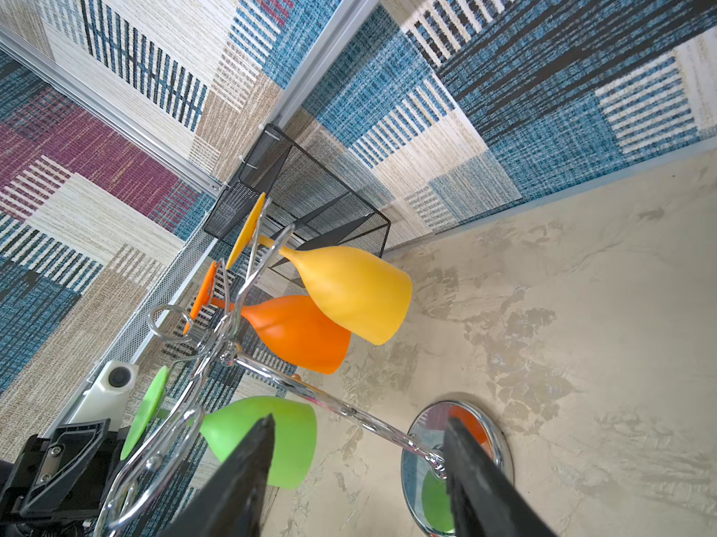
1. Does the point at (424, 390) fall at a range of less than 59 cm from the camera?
Yes.
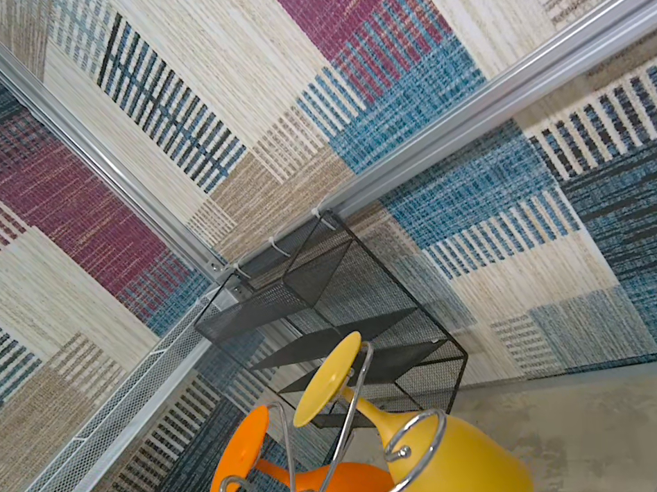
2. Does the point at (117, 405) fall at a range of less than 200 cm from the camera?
Yes.
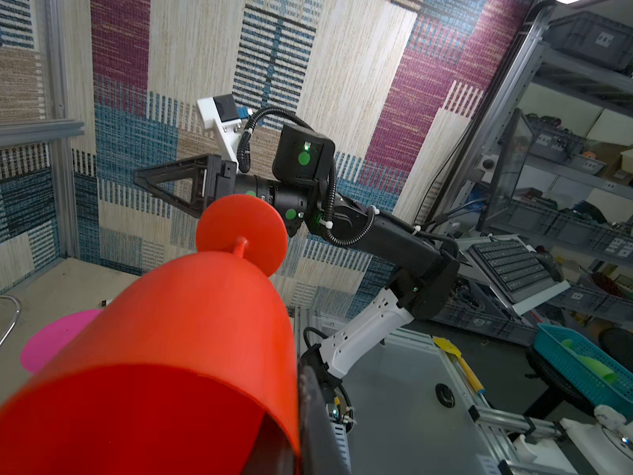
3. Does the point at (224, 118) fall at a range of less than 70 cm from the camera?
Yes.
